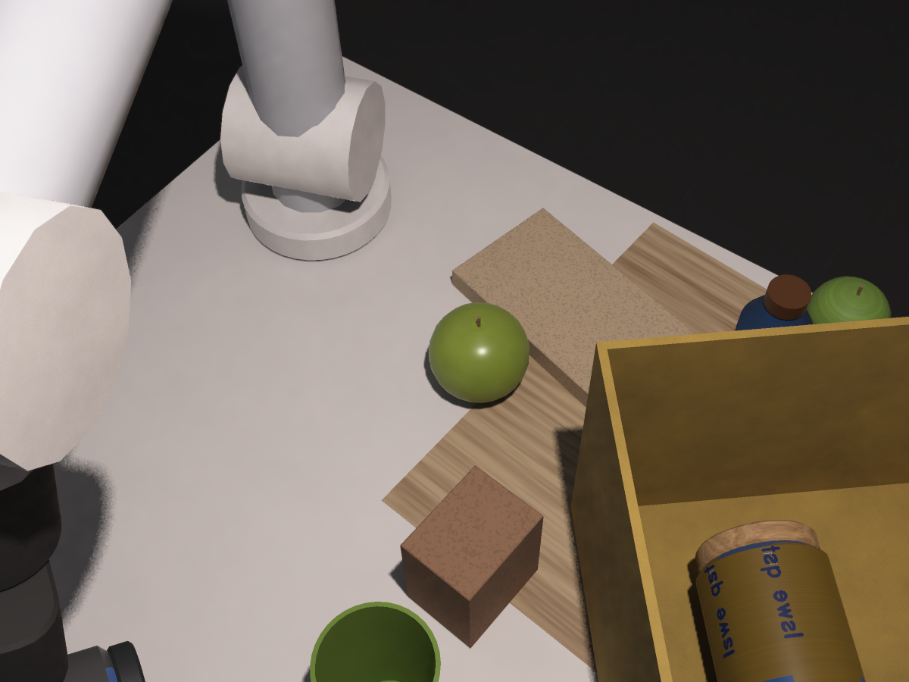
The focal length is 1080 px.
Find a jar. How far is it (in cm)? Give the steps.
Location: (773, 606)
Edges: (705, 624), (839, 595)
Apparent span = sqrt((839 - 705)**2 + (624 - 595)**2) = 137 px
Real span ~ 8.6 cm
Depth = focal length * real span / apparent span = 1080 * 8.6 / 137 = 67.8 cm
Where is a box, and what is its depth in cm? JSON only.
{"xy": [562, 297], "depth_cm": 89.8}
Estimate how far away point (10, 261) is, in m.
0.36
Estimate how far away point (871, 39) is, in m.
2.31
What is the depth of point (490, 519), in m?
0.71
